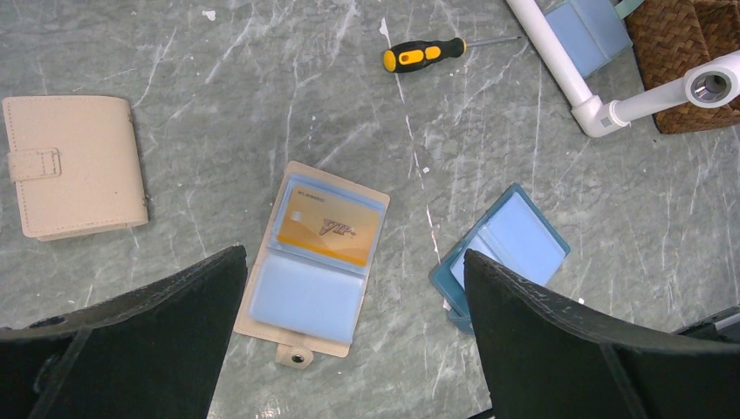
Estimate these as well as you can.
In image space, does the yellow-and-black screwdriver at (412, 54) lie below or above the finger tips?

above

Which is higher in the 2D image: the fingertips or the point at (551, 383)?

the fingertips

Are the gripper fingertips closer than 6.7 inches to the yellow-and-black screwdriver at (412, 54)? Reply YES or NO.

NO

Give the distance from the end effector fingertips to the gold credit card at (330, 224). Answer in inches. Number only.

8.0

